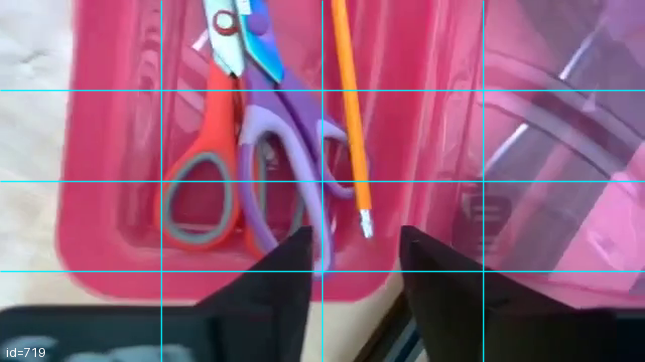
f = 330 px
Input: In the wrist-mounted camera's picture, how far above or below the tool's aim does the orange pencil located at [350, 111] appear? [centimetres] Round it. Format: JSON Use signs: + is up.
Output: {"up_cm": 3}
